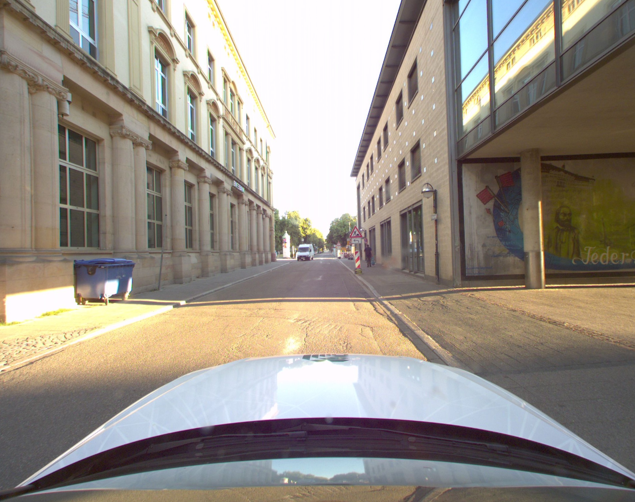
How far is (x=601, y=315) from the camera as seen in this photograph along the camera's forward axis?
5.21 metres

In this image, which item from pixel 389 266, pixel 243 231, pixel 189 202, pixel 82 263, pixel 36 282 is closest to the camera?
pixel 36 282

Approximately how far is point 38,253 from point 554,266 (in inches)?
586

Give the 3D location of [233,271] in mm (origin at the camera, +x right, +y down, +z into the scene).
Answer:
(-6246, 1465, 20884)

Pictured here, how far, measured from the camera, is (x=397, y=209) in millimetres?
16197

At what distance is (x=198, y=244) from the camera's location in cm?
1674

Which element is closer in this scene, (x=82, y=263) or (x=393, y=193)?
(x=82, y=263)

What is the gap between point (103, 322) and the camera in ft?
21.3

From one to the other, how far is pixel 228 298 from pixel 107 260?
12.1 ft

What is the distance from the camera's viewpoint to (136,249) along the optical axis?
10.7 meters

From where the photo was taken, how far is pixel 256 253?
2777cm

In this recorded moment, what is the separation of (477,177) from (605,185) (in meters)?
4.16

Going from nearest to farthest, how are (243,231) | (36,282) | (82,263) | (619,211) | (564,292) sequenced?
(36,282) < (564,292) < (82,263) < (619,211) < (243,231)

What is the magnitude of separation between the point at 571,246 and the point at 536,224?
6.42 ft

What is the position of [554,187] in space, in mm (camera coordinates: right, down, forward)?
(7798, -2067, 9090)

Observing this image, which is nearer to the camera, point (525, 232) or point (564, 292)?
point (564, 292)

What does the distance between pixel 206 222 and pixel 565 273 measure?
1688cm

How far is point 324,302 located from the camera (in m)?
8.21

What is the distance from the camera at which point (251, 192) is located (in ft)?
86.3

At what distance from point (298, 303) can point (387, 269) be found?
11245 millimetres

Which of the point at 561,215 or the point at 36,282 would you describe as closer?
the point at 36,282

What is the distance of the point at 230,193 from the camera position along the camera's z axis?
20910 mm

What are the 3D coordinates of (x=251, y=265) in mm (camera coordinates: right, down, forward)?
(-6081, 1337, 25754)
